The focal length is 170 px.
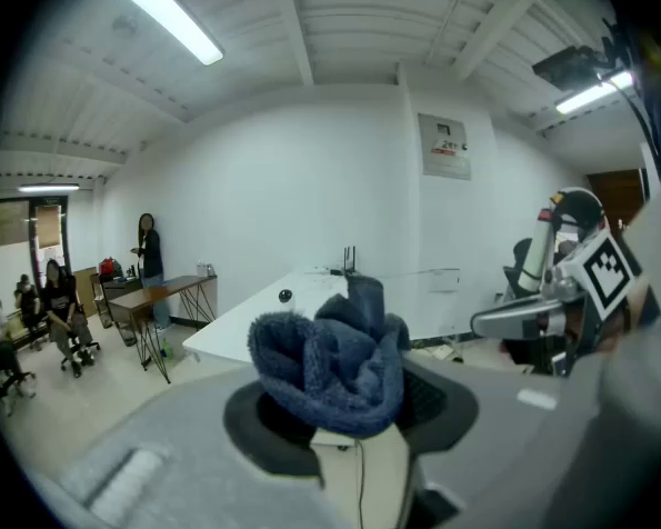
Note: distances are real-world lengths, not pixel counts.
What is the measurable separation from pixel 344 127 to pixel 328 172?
18.01 inches

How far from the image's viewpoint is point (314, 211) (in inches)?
55.92

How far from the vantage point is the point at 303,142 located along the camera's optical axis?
1.32m

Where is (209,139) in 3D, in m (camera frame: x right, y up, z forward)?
(-1.363, 1.392, 1.404)

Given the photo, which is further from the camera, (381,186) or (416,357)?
(381,186)

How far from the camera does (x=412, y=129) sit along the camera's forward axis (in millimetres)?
1073

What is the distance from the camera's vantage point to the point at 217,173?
57.43 inches

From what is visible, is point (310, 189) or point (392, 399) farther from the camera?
point (310, 189)

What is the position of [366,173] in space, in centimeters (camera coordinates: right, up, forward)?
(29.3, 77.1, 130.3)

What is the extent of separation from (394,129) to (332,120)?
21.86 inches

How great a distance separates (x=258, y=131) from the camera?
1342mm

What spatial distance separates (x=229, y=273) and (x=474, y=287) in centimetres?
234.5

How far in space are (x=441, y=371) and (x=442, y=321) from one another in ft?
4.98

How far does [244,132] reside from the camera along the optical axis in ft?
4.45

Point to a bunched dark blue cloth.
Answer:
(332, 359)

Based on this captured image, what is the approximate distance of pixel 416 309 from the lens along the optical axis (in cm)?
122.7

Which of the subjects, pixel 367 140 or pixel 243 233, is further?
pixel 243 233

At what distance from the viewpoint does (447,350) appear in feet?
3.69
